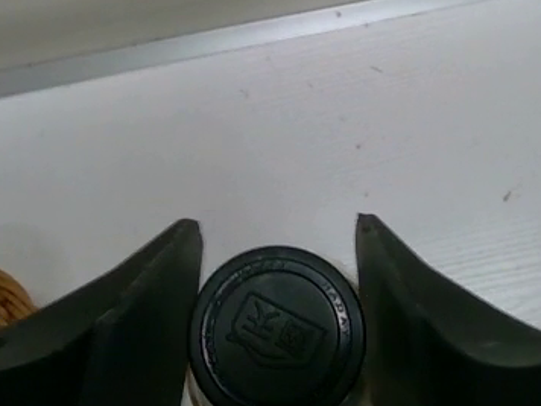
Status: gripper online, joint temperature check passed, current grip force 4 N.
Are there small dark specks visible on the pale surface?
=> Yes, several small dark specks are visible on the pale surface.
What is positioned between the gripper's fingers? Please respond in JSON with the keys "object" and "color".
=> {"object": "container with a round lid", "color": "black lid"}
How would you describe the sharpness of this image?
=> The image is rather soft and slightly blurry, with limited fine detail.
Along the viewing direction, how far away is the spot at (277, 335)?
=> about 10.1 centimeters
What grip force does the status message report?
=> 4 N
